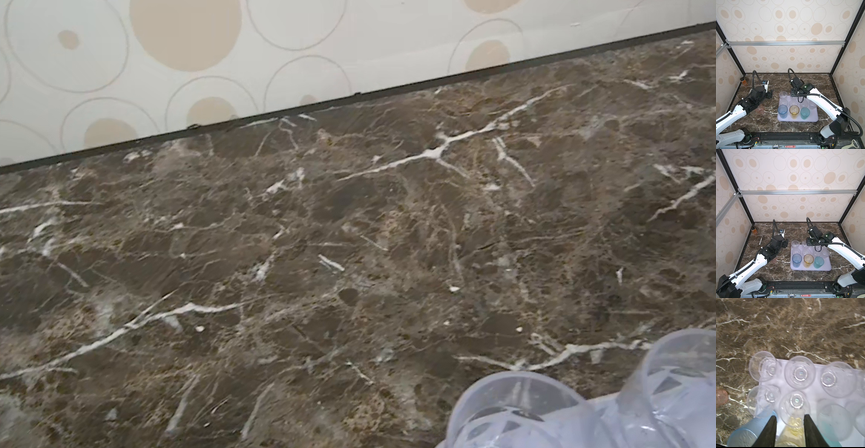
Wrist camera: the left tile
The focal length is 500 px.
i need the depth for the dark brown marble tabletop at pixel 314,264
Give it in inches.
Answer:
16.8
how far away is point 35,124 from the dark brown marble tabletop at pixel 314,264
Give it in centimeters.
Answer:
33.8
